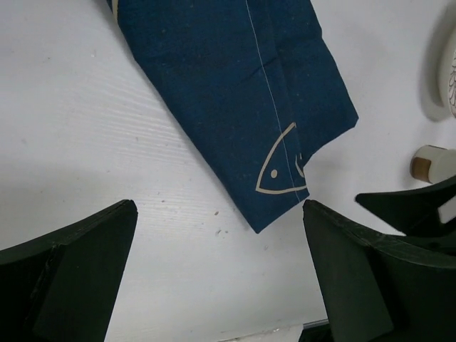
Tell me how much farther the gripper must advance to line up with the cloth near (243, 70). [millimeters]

Roughly 191 millimeters.

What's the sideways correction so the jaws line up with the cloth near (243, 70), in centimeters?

Best guess: 2.1 centimeters to the right.

